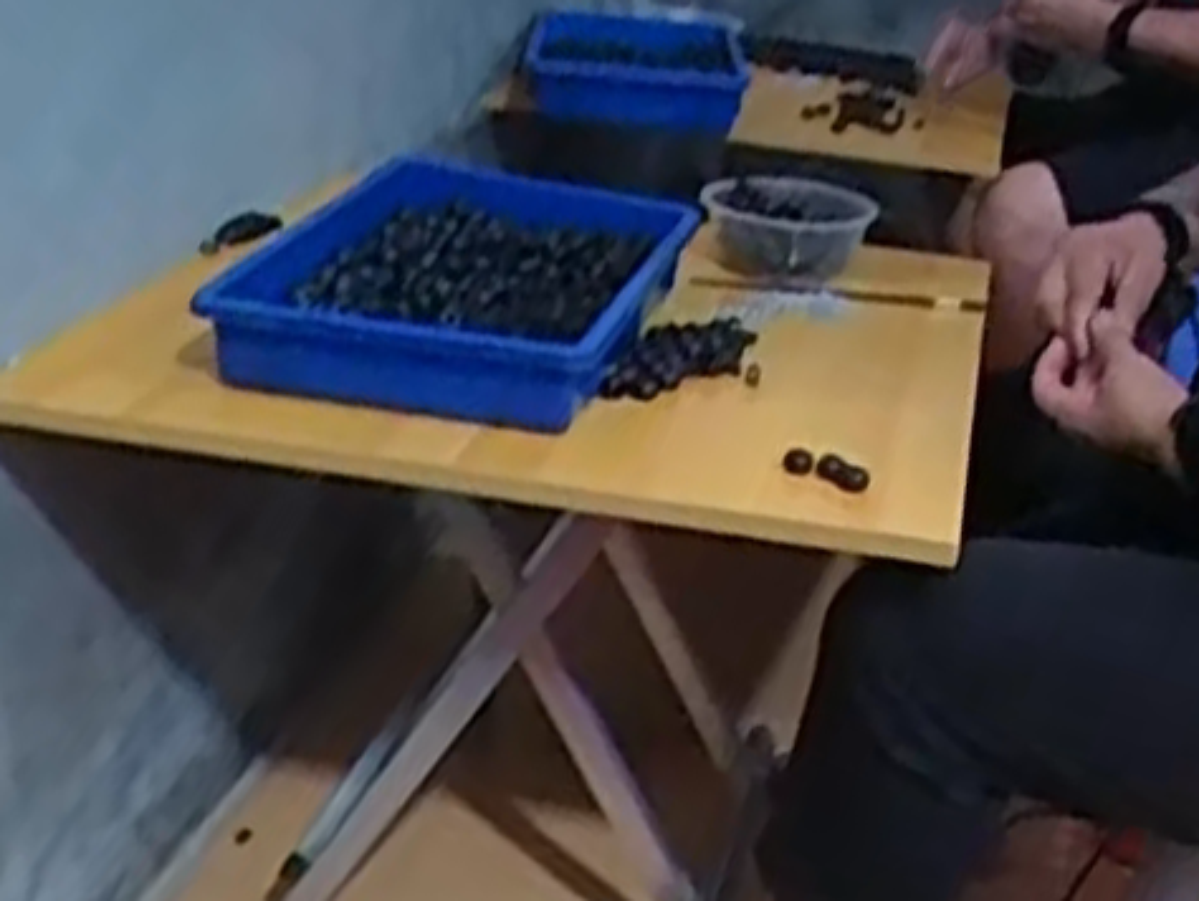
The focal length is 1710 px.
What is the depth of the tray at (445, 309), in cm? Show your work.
Endpoints: (212, 279), (634, 340)
Physical size ≈ 30.3 cm
Size in pixels = sqrt((634 - 212)^2 + (340 - 279)^2) = 426 px
Depth = focal length * physical size / size in pixels = 1710 * 30.3 / 426 = 121.6 cm
